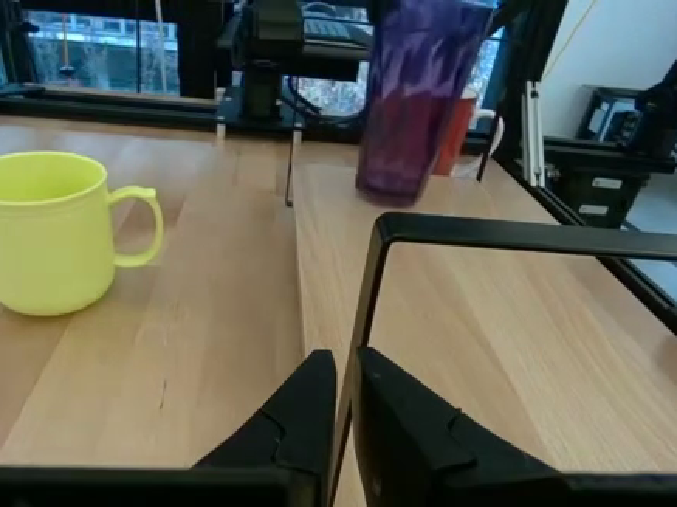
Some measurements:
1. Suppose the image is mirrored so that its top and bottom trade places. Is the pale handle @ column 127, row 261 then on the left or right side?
left
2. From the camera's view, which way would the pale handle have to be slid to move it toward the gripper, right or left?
right
